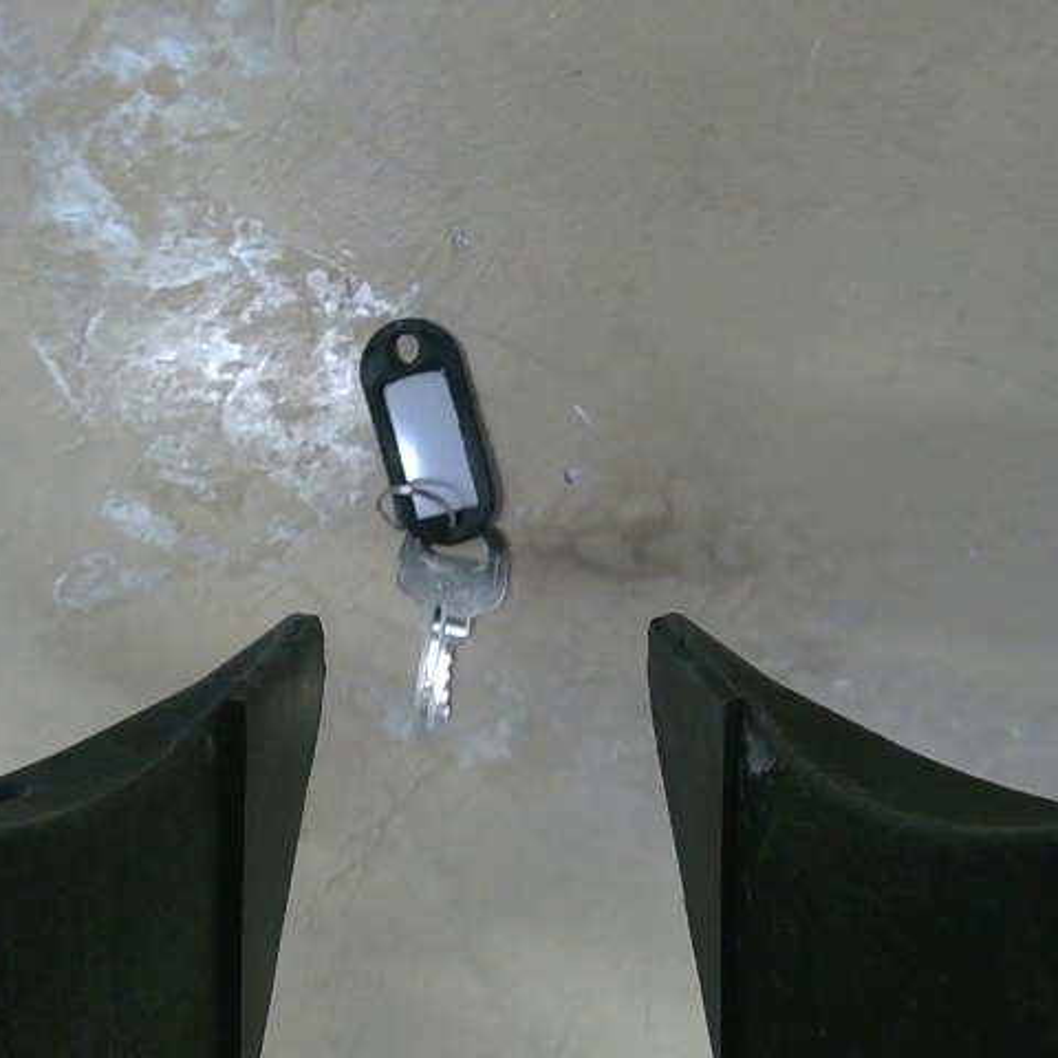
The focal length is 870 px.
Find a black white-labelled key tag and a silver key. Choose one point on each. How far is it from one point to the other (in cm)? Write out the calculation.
Black white-labelled key tag: at (419, 395), depth ≈ 18.4 cm
Silver key: at (455, 589), depth ≈ 19.5 cm
Difference across the image ≈ 4.2 cm
Depth difference = 19.5 − 18.4 = 1.1 cm
Total distance = √(difference across the image² + depth difference²) = √(4.2² + 1.1²) = 4.3 cm
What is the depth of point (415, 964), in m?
0.221
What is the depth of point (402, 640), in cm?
20.0
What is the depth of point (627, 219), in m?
0.170
